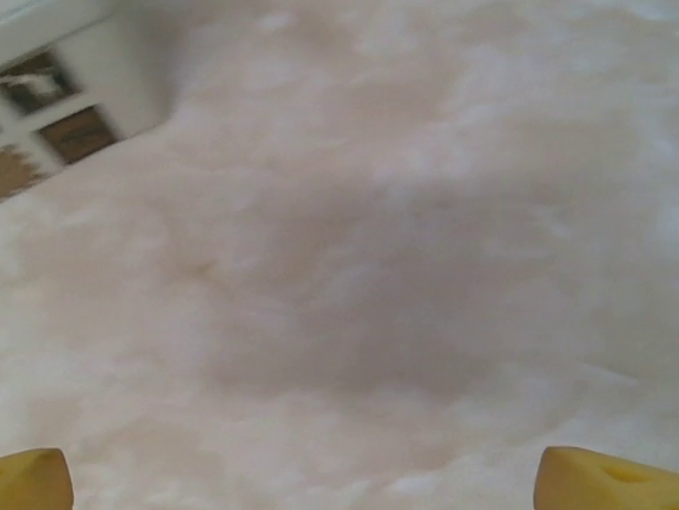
Operator: Let me know the depth of point (349, 284). No need to be exact. Write numbers in words.
Robot: Nine inches
Operator: Depth of point (55, 312) from the viewer? No need to be exact. Write numbers in words.
Robot: Nine inches
Operator: I need to know: is point (562, 467) nearer the camera than point (355, 445) is?
Robot: Yes
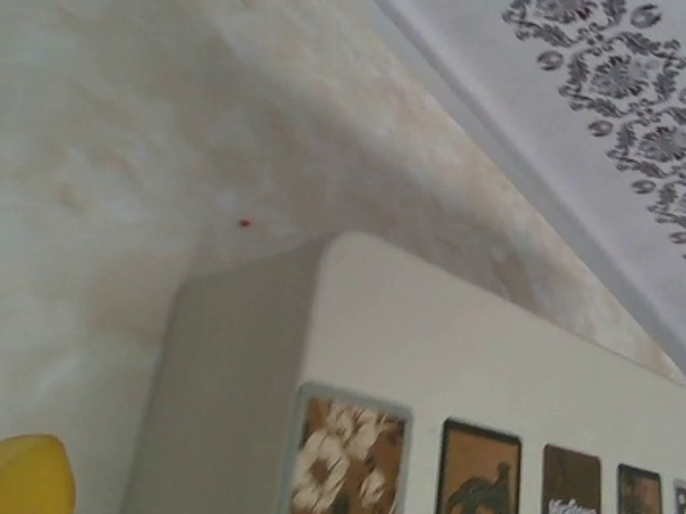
Operator: Let me know the depth of point (341, 164). No need to be exact. Write numbers in words.
Robot: Eleven inches
Operator: Depth of point (83, 403) from the viewer? No need to be exact. Write numbers in words.
Robot: Eight inches
